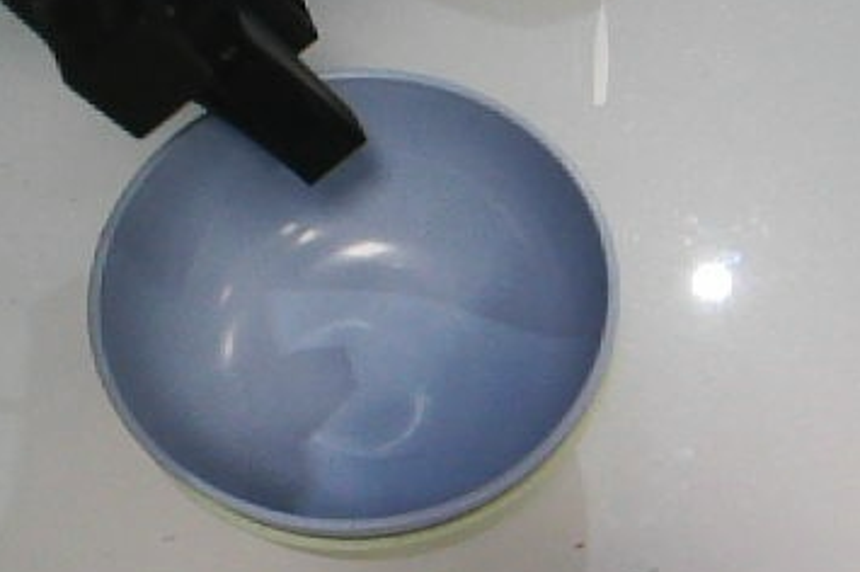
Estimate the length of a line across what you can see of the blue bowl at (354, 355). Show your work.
Actual span: about 13.3 cm
Edges: (107, 389), (604, 232)
Span in the image = sqrt((604 - 107)^2 + (389 - 232)^2) = 521 px
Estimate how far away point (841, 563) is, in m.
0.35
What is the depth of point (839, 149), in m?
0.41
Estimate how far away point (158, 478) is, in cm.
36.7
